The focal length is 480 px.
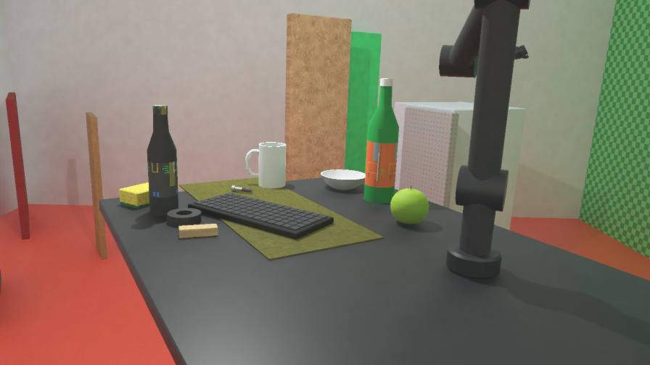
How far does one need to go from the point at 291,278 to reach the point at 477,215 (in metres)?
0.312

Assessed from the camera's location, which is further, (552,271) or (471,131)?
(552,271)

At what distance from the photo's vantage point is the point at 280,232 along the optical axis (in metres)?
0.922

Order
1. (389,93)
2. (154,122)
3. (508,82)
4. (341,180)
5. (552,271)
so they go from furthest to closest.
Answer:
(341,180) > (389,93) > (154,122) > (552,271) > (508,82)

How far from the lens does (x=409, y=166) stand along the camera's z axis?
2.483 m

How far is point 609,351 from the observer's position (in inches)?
22.84

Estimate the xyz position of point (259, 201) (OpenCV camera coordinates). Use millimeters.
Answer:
(-149, 44, 1085)

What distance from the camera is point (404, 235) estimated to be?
0.963 metres

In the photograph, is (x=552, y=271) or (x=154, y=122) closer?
(x=552, y=271)

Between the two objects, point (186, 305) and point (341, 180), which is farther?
point (341, 180)

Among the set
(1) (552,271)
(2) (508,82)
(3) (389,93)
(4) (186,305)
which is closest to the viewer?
(4) (186,305)

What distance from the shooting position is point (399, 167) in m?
2.720

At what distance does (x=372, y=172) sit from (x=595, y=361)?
687mm

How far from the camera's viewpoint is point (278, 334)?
58.8 cm

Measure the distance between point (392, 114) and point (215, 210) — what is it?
1.554 feet

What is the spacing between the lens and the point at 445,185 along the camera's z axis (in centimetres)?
227.9

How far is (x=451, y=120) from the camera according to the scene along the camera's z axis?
2205mm

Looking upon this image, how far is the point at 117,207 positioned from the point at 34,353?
1.475 metres

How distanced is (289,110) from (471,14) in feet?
7.299

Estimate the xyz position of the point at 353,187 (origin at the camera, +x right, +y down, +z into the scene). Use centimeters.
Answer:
(7.7, 1.3, 128.5)

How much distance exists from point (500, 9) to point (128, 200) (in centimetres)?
84.6

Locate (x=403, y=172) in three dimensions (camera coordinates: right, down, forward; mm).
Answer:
(416, -52, 2526)

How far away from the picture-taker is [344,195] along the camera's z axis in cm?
123.9
